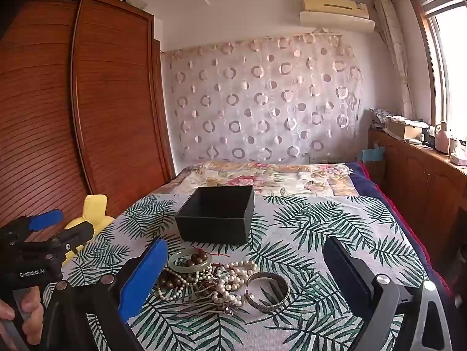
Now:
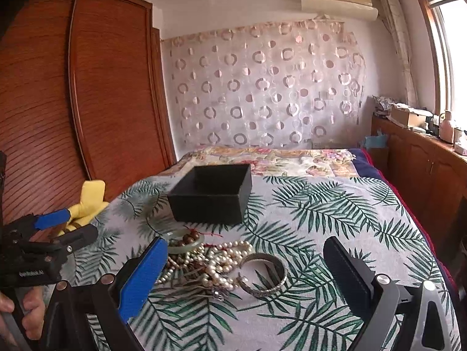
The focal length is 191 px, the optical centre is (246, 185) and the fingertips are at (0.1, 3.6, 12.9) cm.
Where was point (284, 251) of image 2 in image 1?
[287, 269]
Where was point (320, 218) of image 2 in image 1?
[319, 238]
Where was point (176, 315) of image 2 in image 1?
[189, 329]
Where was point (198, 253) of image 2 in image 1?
[206, 272]
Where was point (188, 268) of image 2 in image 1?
[197, 286]
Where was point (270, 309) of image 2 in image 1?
[275, 322]
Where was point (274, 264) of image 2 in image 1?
[277, 282]
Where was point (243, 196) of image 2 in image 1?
[247, 218]
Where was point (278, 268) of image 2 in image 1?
[281, 285]
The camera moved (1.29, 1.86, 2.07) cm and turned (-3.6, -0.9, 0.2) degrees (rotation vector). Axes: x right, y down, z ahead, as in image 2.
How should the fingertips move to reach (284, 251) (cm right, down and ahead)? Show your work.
Same point in image 1: (287, 269)
Lens distortion: small
With the camera's turn undone = (287, 269) rotated by (3.6, 0.9, -0.2) degrees = (289, 255)
Disparity in x = 289 - 284 = 5 px, too small to triangulate
Depth by eye ≈ 24.8 cm
Right of the camera ≈ 5.3 cm
Down from the camera ≈ 8.9 cm
Offset = (right, down, depth) - fingertips = (5.3, 8.9, 24.8) - (0.1, 3.6, 12.9) = (5.2, 5.3, 11.9) cm
Between the fingers? no
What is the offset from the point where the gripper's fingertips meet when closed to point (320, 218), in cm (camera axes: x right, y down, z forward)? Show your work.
Same point in image 1: (319, 238)
Lens distortion: small
With the camera's turn undone = (319, 238) rotated by (3.6, 0.9, -0.2) degrees = (321, 225)
Disparity in y = 225 - 218 = 7 px, too small to triangulate
Depth by eye ≈ 29.8 cm
Right of the camera ≈ 12.4 cm
Down from the camera ≈ 5.4 cm
Offset = (right, down, depth) - fingertips = (12.4, 5.4, 29.8) - (0.1, 3.6, 12.9) = (12.3, 1.8, 16.9) cm
Between the fingers? no
